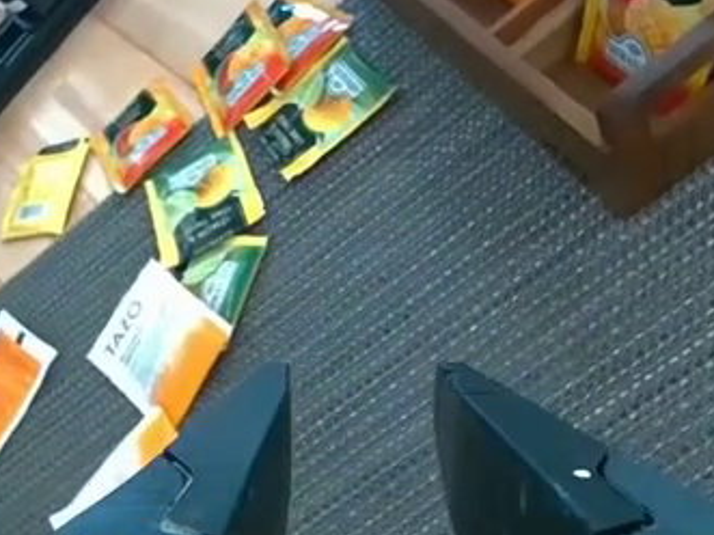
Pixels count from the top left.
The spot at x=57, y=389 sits 0.388 m from the camera.
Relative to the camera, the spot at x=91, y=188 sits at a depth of 0.460 m.
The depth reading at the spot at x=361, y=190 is 0.354 m.
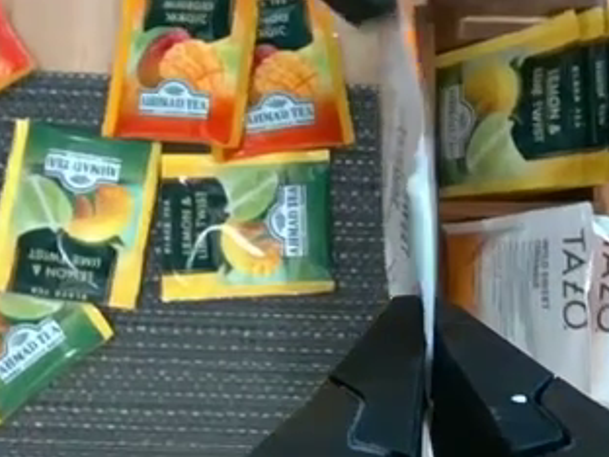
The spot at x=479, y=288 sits 0.249 m from the camera.
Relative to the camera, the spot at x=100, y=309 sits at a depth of 0.294 m.
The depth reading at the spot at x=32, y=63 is 0.306 m.
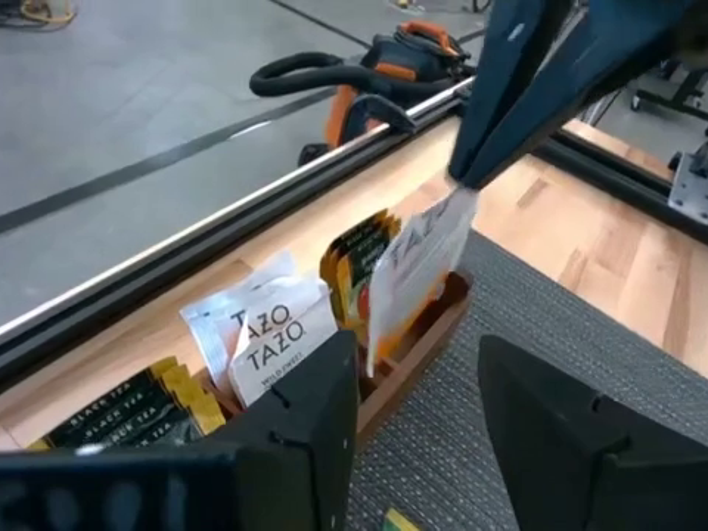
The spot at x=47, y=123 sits 1.892 m from the camera.
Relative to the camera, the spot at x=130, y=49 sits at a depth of 2.447 m.
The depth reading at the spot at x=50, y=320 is 0.280 m.
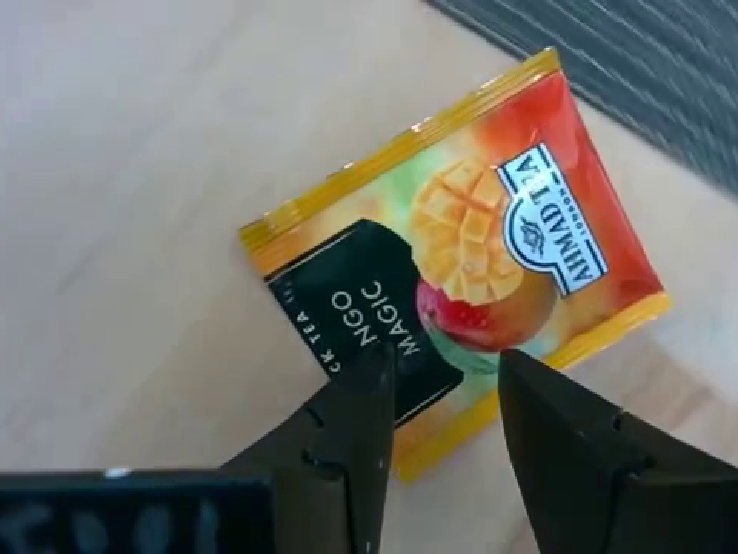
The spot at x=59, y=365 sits 0.093 m from the camera.
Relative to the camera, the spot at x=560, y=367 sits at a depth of 0.110 m.
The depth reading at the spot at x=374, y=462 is 0.084 m.
